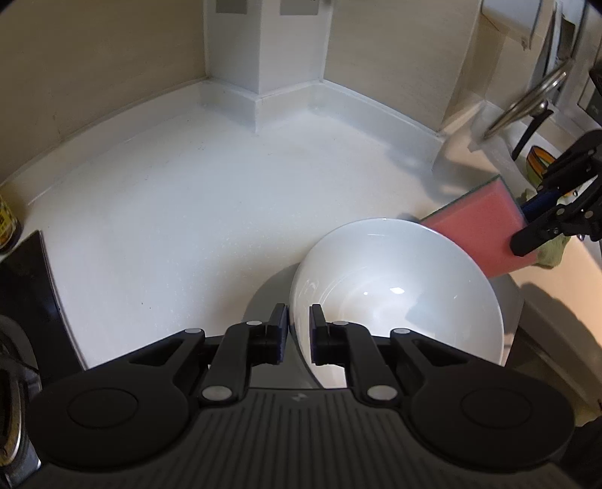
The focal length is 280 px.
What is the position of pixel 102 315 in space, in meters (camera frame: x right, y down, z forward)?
(-0.193, 0.060, 0.218)

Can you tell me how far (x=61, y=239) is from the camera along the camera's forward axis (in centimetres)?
26.2

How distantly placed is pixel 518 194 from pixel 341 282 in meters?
0.46

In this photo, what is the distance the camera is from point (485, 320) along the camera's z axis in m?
0.16

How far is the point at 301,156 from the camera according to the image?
1.265 ft

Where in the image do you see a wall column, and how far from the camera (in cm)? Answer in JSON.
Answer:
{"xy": [285, 56], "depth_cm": 36.5}

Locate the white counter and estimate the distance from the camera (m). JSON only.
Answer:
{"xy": [187, 210], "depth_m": 0.306}

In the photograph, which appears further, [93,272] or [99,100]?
[99,100]

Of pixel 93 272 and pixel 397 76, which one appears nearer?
pixel 93 272

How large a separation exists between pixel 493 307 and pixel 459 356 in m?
0.12

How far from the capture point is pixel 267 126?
1.412ft

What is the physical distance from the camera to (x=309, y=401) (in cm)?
5.9

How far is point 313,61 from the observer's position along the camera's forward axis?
409 millimetres

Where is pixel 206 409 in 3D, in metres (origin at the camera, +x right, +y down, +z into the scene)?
(-0.022, 0.036, 0.056)

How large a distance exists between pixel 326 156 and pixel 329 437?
386 millimetres

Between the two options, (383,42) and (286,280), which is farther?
(383,42)

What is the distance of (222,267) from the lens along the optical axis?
0.871 ft

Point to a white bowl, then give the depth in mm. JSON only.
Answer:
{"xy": [395, 301], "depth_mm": 203}

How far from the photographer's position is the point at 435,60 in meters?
0.30

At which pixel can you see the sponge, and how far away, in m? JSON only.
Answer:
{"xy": [478, 233], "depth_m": 0.184}

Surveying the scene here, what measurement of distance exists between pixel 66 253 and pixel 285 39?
422 mm
